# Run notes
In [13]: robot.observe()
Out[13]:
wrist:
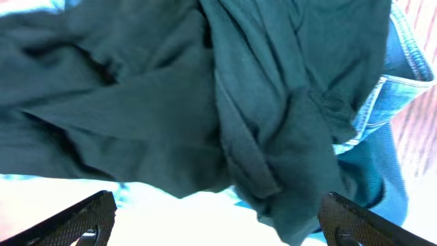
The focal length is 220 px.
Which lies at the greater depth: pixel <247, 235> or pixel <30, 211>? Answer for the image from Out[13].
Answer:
pixel <30, 211>
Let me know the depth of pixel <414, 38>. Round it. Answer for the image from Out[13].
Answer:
17 centimeters
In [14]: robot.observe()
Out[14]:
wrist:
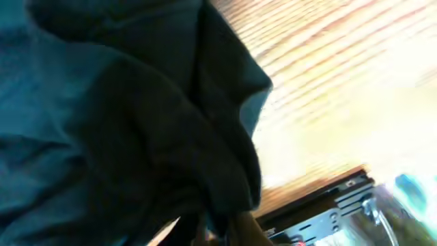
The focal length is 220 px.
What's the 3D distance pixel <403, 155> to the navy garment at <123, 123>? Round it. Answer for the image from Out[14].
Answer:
32 centimeters
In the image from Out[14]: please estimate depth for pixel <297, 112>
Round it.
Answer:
19 centimeters
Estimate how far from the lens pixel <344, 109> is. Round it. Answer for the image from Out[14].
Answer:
20 centimeters
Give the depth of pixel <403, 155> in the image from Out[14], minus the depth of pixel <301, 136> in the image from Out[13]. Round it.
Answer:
13 centimeters
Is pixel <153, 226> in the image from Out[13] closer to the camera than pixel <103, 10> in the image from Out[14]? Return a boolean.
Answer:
false
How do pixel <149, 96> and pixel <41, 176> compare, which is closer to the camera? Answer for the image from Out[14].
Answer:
pixel <149, 96>
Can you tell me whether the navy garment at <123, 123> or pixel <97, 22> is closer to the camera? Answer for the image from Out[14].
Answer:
pixel <97, 22>
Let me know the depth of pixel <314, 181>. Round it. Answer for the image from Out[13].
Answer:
14 centimeters
